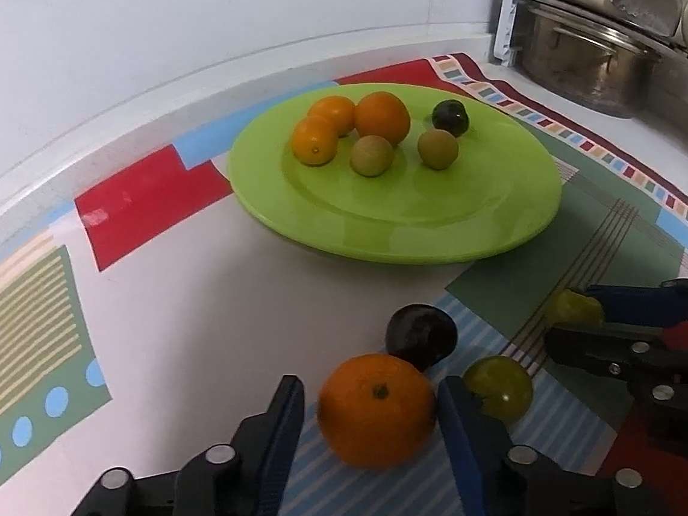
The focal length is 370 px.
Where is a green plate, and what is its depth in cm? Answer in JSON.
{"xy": [500, 193], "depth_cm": 21.5}
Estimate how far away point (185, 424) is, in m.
0.130
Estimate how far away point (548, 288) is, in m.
0.180
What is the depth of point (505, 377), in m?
0.124
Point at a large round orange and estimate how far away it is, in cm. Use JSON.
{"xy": [376, 402], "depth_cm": 10.6}
